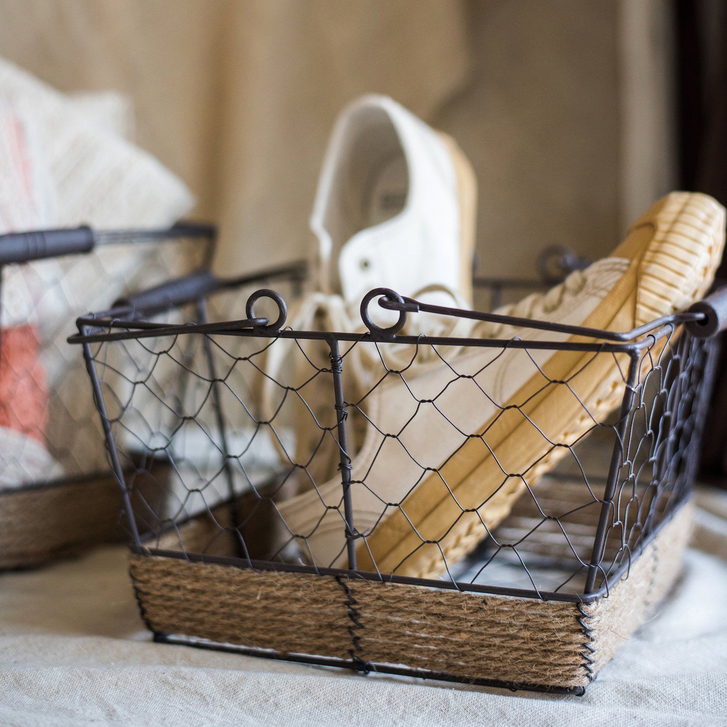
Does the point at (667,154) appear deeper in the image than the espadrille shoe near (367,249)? yes
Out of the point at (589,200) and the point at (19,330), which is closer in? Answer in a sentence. Of the point at (19,330) and the point at (589,200), the one nearer the lens is the point at (19,330).
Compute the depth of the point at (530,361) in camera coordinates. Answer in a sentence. The point at (530,361) is at a depth of 0.471 m.
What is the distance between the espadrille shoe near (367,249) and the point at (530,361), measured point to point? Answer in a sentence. The actual distance between the espadrille shoe near (367,249) and the point at (530,361) is close to 0.144 m.
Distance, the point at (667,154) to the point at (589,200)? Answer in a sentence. The distance of the point at (667,154) from the point at (589,200) is about 0.107 m.
